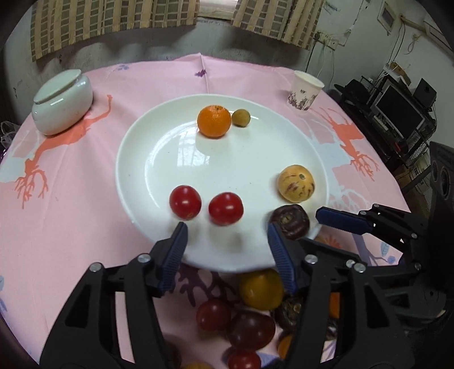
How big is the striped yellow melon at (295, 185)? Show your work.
True size ≈ 4.4 cm
Endpoints: (289, 165), (301, 202)
Apparent size = sqrt((301 - 289)^2 + (202 - 165)^2) = 39 px
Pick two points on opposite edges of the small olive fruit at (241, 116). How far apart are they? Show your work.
True size ≈ 2.9 cm
Endpoints: (241, 108), (241, 127)
Apparent size = 127 - 108 = 19 px
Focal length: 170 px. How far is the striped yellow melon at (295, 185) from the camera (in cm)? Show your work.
Depth = focal length * true size / apparent size = 170 * 4.4 / 39 = 19.2 cm
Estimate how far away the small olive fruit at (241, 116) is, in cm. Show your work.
Depth = focal length * true size / apparent size = 170 * 2.9 / 19 = 25.9 cm
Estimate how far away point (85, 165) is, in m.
0.17
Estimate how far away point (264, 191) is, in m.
0.20
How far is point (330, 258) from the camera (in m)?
0.10
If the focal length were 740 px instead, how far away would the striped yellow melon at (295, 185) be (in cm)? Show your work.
Depth = focal length * true size / apparent size = 740 * 4.4 / 39 = 83.5 cm
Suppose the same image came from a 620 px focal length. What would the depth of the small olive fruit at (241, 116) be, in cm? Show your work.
Depth = focal length * true size / apparent size = 620 * 2.9 / 19 = 94.6 cm
